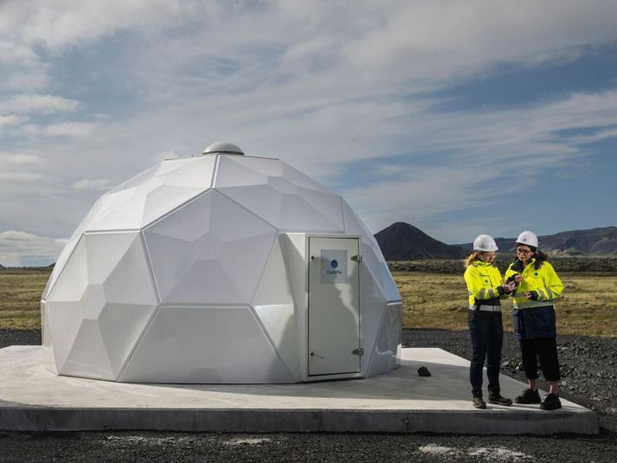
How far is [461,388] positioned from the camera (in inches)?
415

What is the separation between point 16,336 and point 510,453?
1945 centimetres

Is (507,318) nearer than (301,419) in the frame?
No

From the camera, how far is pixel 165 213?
36.9ft

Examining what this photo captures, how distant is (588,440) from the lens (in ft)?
28.2

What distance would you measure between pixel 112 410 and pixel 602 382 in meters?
10.1

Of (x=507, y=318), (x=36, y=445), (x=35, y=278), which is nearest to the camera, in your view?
(x=36, y=445)

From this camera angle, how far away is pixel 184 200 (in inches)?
448

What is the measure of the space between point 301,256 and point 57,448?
188 inches

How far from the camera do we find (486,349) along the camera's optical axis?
8742 mm

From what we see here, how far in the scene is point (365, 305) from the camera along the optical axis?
11438mm

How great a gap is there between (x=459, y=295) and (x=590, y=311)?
31.8 feet

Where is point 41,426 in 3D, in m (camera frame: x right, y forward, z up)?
(-3.73, 8.74, -2.72)

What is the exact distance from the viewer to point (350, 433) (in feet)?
28.2

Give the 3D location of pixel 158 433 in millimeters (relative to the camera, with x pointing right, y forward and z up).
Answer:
(-2027, 8461, -2730)

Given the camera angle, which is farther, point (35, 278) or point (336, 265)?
point (35, 278)

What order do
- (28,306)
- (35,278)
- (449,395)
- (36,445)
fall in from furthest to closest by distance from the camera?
(35,278) > (28,306) > (449,395) > (36,445)

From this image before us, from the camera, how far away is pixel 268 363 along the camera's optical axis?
34.7ft

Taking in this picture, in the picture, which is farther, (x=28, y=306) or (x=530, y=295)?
(x=28, y=306)

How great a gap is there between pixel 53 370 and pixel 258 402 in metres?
5.04

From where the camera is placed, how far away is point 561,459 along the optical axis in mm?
7594

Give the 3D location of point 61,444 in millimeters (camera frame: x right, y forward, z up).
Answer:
(-3202, 8086, -2754)

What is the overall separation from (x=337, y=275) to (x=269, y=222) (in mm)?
1517
